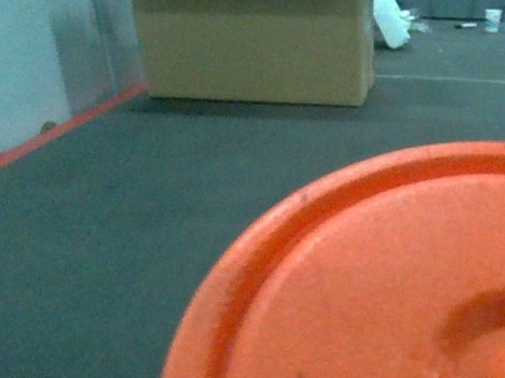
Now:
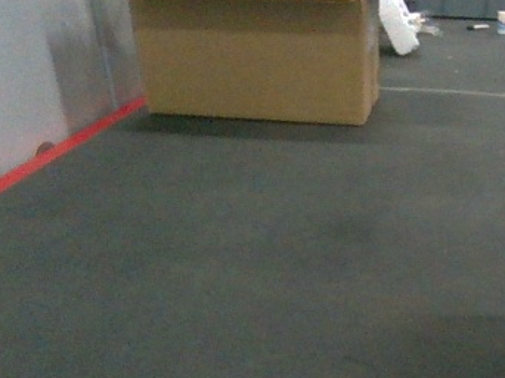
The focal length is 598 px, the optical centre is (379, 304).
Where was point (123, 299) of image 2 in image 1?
[138, 248]
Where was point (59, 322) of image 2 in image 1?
[77, 268]
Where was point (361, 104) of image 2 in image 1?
[358, 85]
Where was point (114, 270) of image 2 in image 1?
[127, 226]
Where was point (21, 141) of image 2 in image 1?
[26, 117]
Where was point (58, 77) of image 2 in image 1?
[61, 58]
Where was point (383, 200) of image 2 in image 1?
hidden
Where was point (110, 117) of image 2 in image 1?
[110, 101]
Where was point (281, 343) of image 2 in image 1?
hidden
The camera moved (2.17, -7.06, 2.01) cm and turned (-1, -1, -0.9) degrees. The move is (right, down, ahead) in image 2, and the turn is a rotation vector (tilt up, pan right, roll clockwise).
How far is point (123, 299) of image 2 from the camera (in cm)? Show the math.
Match in image 1: (138, 248)
Lens distortion: small
Corrected for the turn = (138, 248) rotated by (1, 1, 0.9) degrees = (151, 234)
Shift in y = 234 - 299 = -65 px
Pixels from centre = 234 - 304 = -70 px
Depth = (focal length · move down - pixels from centre · move ahead) / shift = (598 · (-7.06) - (-70) · 2.01) / (-65) = (-4221.88 - (-140.7)) / (-65) = -4081.18 / (-65) = 62.8 cm
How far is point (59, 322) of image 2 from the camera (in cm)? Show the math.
Match in image 1: (77, 268)
Lens distortion: small
Corrected for the turn = (77, 268) rotated by (1, 1, 0.9) degrees = (90, 253)
Shift in y = 253 - 322 = -69 px
Pixels from centre = 253 - 304 = -51 px
Depth = (focal length · move down - pixels from centre · move ahead) / shift = (598 · (-7.06) - (-51) · 2.01) / (-69) = (-4221.88 - (-102.51)) / (-69) = -4119.37 / (-69) = 59.7 cm
